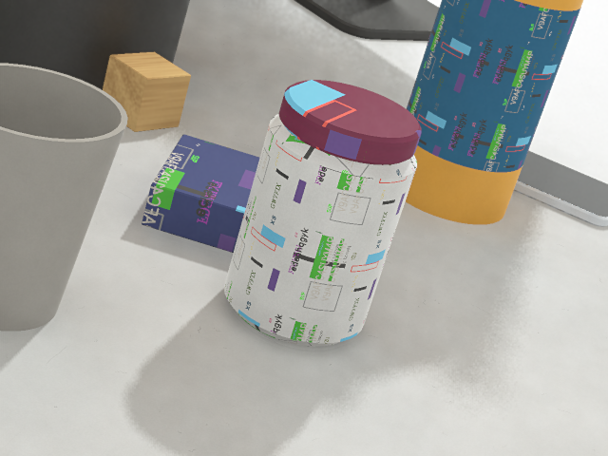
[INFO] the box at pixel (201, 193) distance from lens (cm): 77.7
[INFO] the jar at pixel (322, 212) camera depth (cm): 66.9
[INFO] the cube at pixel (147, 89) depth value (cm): 88.9
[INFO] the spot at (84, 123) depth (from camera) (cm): 66.3
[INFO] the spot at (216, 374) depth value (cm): 66.1
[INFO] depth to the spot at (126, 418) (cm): 60.9
